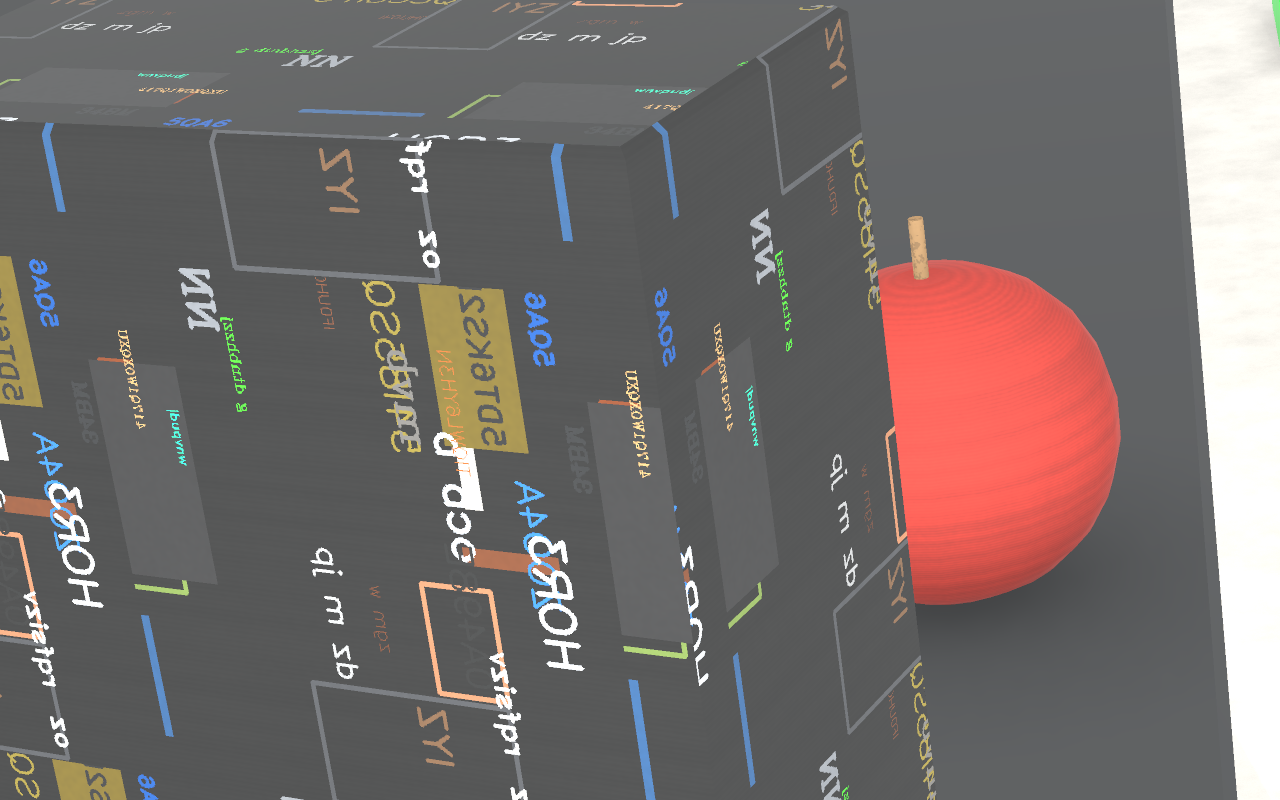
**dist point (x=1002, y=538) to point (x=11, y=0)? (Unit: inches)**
8.1

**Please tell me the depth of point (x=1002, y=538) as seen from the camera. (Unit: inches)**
21.1

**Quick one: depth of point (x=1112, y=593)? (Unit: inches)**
21.9

